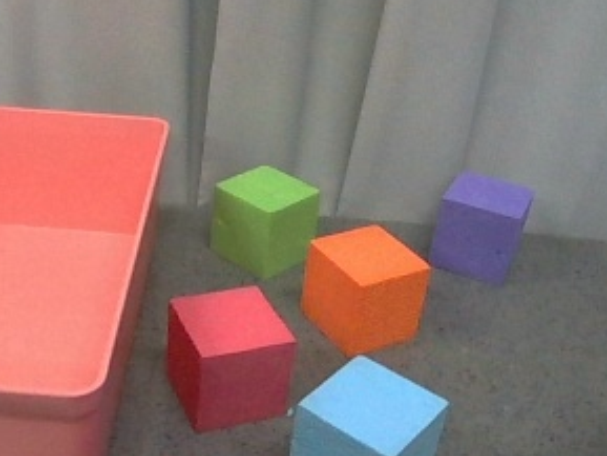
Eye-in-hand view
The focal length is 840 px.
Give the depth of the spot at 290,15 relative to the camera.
667 mm
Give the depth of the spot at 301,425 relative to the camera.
439 mm
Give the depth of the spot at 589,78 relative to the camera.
700 mm
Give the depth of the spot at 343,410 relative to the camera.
435 mm
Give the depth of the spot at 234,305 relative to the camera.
507 mm
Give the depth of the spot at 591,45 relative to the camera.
688 mm
